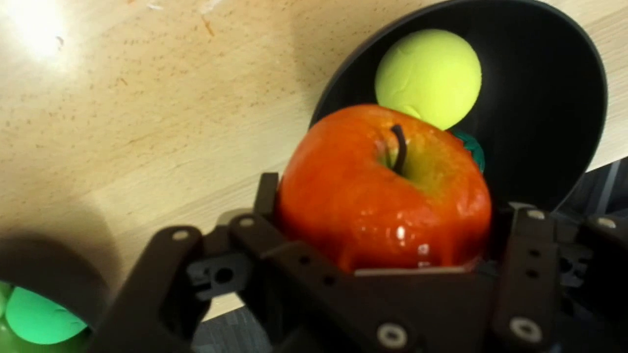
- sensor-to-spot at pixel x=442, y=275 distance: 9.0 cm
- sensor-to-spot at pixel x=367, y=81 distance: 24.0 cm
- sensor-to-spot at pixel x=426, y=41 distance: 19.5 cm
- sensor-to-spot at pixel x=65, y=185 distance: 27.8 cm
- sensor-to-spot at pixel x=149, y=115 distance: 25.5 cm
- sensor-to-spot at pixel x=546, y=116 distance: 22.9 cm
